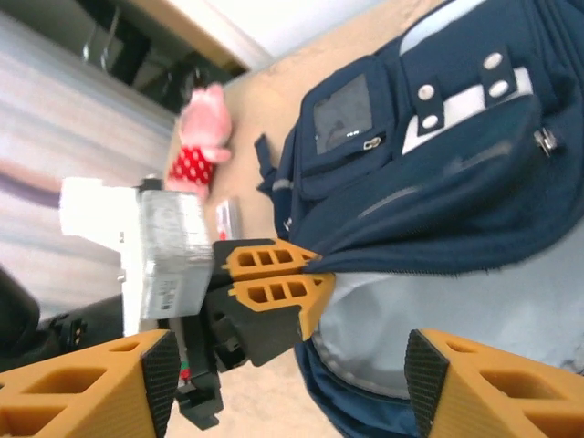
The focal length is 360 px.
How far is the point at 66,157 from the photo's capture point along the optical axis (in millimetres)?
705

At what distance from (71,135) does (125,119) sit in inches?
4.89

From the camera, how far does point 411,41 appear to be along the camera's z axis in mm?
377

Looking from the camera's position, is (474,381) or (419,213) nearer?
(474,381)

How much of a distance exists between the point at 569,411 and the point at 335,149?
0.368 metres

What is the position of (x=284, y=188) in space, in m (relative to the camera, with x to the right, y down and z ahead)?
(-0.007, -0.037, 0.465)

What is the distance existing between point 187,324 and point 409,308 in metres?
0.219

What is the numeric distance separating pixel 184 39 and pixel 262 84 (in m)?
0.215

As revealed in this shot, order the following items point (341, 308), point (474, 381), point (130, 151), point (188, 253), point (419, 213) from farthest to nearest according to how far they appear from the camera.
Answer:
1. point (130, 151)
2. point (341, 308)
3. point (419, 213)
4. point (188, 253)
5. point (474, 381)

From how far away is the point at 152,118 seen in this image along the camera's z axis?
0.851 metres

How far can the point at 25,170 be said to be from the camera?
2.138ft

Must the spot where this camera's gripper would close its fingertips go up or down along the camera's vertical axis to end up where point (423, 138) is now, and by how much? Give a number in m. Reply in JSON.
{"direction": "up", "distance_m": 0.107}

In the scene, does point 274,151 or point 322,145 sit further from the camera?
point 274,151

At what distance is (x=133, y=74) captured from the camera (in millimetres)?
2532

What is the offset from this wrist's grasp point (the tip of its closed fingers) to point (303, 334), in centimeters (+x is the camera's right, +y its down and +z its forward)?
(0.7, 3.4, 11.5)

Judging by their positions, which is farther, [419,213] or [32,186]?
[32,186]

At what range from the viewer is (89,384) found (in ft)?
0.238

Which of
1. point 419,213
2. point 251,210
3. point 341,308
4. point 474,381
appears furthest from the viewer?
point 251,210

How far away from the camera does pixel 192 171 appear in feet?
2.089

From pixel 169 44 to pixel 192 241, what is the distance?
2.928m

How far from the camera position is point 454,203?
17.5 centimetres

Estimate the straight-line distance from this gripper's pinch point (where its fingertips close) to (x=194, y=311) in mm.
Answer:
77

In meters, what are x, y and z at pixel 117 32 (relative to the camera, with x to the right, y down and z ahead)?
(-1.200, -1.281, 2.475)

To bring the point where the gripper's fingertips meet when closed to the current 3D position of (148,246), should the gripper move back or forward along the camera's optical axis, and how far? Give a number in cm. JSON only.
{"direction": "forward", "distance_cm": 3.3}

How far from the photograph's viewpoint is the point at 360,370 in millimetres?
309

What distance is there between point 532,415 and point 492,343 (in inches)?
9.70

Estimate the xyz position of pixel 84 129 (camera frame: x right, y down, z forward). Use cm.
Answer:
(-42.4, -18.1, 73.7)
